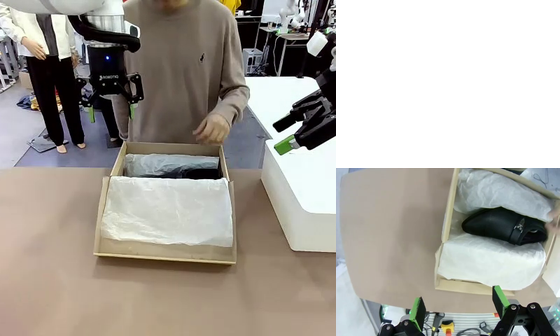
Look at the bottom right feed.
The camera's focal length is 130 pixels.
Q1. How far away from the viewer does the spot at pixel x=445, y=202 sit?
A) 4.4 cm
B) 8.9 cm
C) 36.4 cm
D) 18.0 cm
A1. C

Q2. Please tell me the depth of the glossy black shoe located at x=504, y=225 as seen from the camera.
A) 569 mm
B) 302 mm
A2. B

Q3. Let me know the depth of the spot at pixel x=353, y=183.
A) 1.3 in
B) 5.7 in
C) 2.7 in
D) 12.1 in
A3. D

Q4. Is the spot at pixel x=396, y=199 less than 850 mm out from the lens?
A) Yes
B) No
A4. A

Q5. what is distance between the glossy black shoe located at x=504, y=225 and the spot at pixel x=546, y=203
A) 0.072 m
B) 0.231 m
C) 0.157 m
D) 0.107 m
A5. C

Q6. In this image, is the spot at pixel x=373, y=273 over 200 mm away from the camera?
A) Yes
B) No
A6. A

